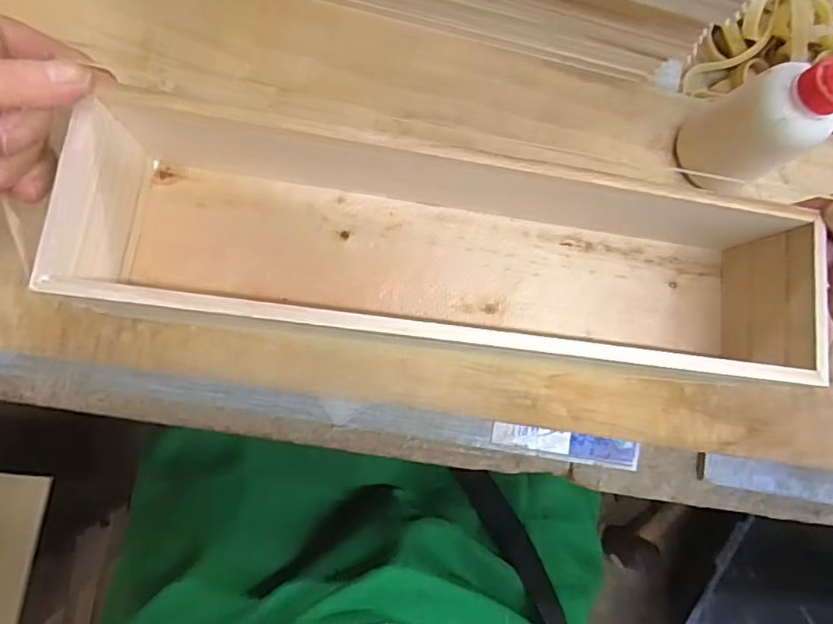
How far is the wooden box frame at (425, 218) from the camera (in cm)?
33.5
